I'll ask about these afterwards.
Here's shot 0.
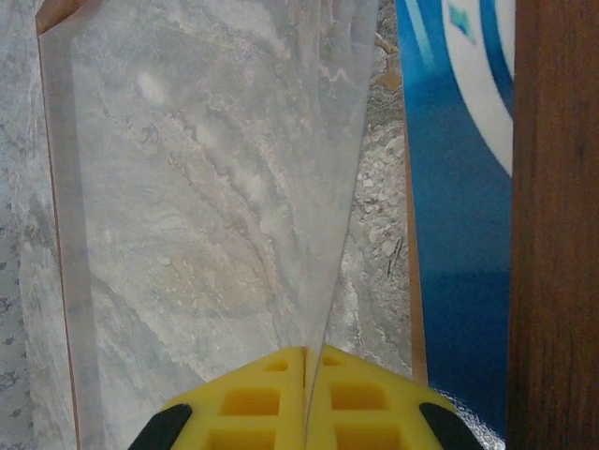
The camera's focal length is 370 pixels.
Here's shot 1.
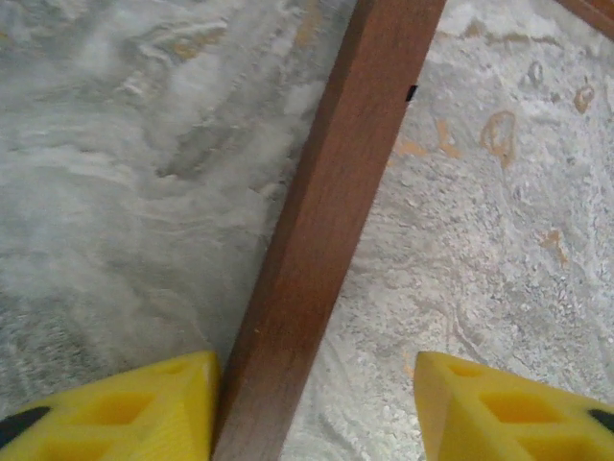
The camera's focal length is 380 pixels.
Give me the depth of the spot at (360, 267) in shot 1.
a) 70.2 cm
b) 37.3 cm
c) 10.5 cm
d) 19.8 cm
c) 10.5 cm
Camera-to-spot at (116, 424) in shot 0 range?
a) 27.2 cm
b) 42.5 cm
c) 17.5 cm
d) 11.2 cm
a) 27.2 cm
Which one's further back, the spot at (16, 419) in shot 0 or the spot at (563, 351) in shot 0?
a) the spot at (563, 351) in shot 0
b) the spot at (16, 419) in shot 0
b) the spot at (16, 419) in shot 0
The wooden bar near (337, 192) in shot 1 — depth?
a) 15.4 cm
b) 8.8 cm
b) 8.8 cm
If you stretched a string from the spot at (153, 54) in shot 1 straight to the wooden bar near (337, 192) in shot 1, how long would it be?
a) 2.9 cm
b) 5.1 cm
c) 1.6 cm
b) 5.1 cm
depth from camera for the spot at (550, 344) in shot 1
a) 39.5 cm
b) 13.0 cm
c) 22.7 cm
b) 13.0 cm
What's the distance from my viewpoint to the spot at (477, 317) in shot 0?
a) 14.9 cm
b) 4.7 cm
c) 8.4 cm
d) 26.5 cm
c) 8.4 cm
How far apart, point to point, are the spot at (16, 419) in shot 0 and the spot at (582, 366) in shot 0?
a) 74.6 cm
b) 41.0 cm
a) 74.6 cm
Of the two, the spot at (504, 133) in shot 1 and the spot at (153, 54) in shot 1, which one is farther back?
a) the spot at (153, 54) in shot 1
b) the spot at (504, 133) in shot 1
b) the spot at (504, 133) in shot 1
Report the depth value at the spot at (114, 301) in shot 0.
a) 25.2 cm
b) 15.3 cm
a) 25.2 cm
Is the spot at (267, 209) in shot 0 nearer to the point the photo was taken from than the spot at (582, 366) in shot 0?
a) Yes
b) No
b) No
